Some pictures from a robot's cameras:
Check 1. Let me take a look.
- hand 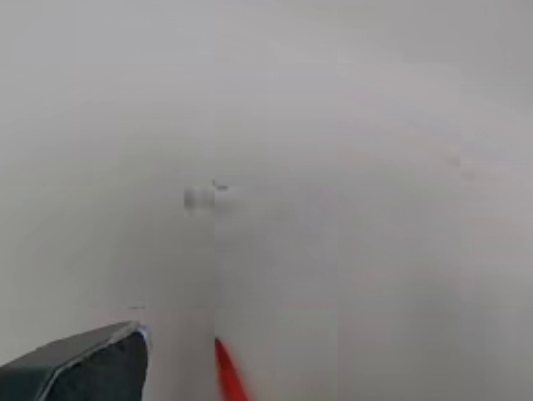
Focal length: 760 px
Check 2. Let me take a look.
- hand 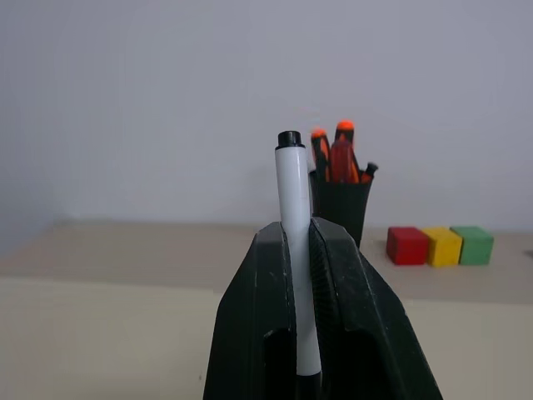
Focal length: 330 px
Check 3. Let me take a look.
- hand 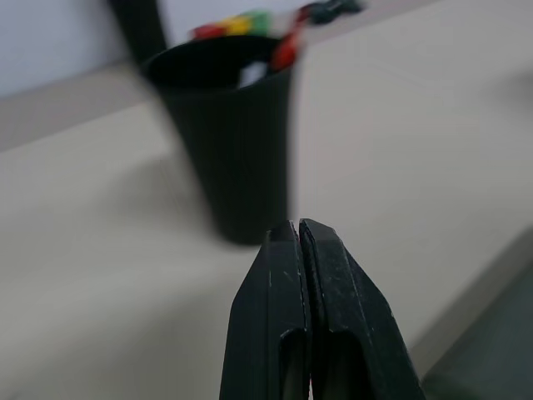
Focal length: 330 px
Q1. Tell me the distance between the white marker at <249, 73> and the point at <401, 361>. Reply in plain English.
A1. The Euclidean distance from the white marker at <249, 73> to the point at <401, 361> measures 180 mm.

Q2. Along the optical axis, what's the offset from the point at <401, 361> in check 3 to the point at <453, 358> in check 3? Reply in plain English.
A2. Measured from the camera, the point at <453, 358> in check 3 sits behind the point at <401, 361> in check 3 by 101 mm.

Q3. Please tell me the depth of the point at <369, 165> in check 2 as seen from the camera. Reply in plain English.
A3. The distance from the camera to the point at <369, 165> in check 2 comes out to 421 mm.

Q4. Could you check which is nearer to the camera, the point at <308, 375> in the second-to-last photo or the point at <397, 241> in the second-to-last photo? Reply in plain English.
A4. Between the point at <308, 375> in the second-to-last photo and the point at <397, 241> in the second-to-last photo, the one more in the foreground is the point at <308, 375> in the second-to-last photo.

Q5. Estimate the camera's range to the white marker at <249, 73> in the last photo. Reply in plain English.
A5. The white marker at <249, 73> in the last photo has a depth from the camera of 198 mm.

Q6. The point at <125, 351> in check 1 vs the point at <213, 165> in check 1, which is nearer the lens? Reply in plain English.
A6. Depth-wise, of the point at <125, 351> in check 1 and the point at <213, 165> in check 1, the nearer is the point at <125, 351> in check 1.

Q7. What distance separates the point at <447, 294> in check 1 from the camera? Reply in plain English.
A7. Relative to the camera, the point at <447, 294> in check 1 sits at a depth of 167 mm.

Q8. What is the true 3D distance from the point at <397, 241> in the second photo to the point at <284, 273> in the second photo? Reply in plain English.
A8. The segment joining the point at <397, 241> in the second photo and the point at <284, 273> in the second photo has a length of 399 mm.

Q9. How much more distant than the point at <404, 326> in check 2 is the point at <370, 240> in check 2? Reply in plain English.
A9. Along the optical axis, the point at <370, 240> in check 2 is offset behind the point at <404, 326> in check 2 by 441 mm.

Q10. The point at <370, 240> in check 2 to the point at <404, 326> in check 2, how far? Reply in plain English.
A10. distance from the point at <370, 240> in check 2 to the point at <404, 326> in check 2 is roughly 461 mm

